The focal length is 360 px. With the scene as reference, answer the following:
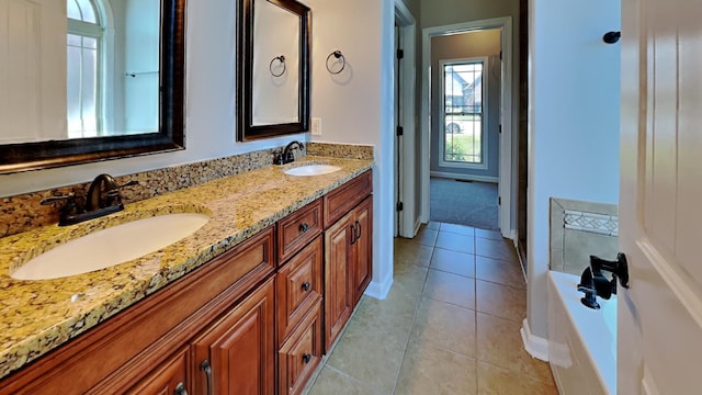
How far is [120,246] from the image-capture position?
1.09 metres

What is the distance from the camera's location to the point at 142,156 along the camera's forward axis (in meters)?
1.32

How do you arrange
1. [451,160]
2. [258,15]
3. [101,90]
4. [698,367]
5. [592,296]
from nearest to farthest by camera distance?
[698,367] < [101,90] < [592,296] < [258,15] < [451,160]

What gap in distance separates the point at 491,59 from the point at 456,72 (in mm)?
618

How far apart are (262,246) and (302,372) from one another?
647 millimetres

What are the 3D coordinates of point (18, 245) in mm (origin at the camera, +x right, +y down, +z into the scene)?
(-815, 117, 869)

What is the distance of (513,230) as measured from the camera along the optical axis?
350 centimetres

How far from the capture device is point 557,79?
5.39 feet

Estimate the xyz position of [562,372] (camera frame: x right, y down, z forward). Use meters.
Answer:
(0.90, 0.75, 1.52)

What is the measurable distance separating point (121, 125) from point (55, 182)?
0.92 feet

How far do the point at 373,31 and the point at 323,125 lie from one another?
670 mm

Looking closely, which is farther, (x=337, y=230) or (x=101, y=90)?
(x=337, y=230)

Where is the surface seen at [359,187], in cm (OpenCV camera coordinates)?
(5, -6, 205)

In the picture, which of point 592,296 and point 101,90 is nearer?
point 101,90

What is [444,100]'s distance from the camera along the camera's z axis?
6.54 meters

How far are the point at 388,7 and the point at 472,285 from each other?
1.99 m

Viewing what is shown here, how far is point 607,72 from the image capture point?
1.56 m

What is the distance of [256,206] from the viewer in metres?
1.21

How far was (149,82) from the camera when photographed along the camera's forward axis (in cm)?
132

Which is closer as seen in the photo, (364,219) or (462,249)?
(364,219)

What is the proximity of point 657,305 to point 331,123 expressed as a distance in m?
2.06

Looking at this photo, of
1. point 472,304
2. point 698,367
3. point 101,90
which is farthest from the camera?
point 472,304

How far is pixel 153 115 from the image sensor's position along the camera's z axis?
135cm
